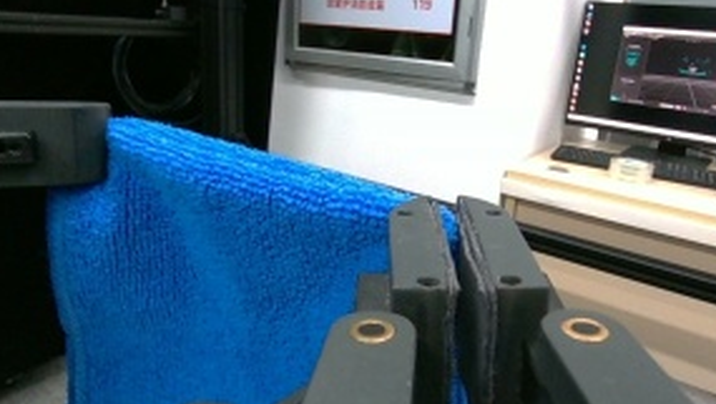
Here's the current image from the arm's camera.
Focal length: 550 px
Find the towel and give the pixel. Format: JSON
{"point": [204, 312]}
